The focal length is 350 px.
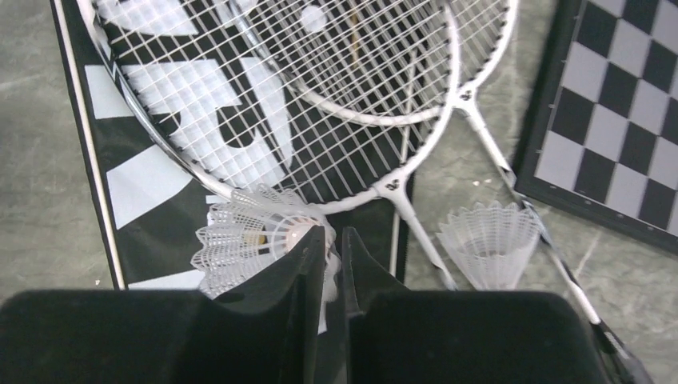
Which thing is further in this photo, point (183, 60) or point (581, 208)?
point (581, 208)

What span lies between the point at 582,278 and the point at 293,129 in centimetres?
26.9

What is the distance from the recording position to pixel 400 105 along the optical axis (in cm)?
22.5

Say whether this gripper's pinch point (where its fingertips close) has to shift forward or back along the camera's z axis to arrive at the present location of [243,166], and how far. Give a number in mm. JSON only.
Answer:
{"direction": "forward", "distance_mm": 54}

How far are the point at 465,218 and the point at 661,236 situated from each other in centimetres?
17.8

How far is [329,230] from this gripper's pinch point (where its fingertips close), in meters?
0.059

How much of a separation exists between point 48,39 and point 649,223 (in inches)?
17.11

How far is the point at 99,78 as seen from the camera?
0.180 m

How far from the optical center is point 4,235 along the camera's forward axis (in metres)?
0.181

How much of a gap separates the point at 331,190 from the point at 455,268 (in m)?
0.114

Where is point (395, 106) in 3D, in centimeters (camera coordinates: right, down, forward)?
(3.1, -5.3, 21.8)

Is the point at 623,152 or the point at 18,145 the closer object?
the point at 18,145

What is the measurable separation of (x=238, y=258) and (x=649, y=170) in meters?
0.325

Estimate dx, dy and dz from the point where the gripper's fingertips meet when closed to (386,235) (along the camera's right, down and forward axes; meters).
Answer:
(0.033, 0.011, 0.077)

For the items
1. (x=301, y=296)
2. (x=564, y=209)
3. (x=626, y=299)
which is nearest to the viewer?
(x=301, y=296)

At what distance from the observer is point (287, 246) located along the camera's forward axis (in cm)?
20.5

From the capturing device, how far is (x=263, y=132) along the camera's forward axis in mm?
206

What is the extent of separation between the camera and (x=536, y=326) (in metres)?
0.031

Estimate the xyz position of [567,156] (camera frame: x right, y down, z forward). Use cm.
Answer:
(16.6, -2.5, 25.7)

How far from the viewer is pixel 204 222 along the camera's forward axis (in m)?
0.196

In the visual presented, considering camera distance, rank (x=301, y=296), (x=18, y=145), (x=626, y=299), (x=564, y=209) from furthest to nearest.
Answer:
(x=626, y=299) → (x=564, y=209) → (x=18, y=145) → (x=301, y=296)

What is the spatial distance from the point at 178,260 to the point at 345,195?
10.2cm

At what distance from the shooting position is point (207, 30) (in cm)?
19.7

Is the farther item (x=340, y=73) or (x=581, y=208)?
(x=581, y=208)

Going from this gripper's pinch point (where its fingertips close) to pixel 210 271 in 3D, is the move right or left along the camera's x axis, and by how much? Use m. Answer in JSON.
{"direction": "left", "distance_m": 0.071}

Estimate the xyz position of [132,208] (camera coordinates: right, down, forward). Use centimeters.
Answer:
(-11.5, 1.0, 18.5)

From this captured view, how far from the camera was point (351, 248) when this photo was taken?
0.364 ft
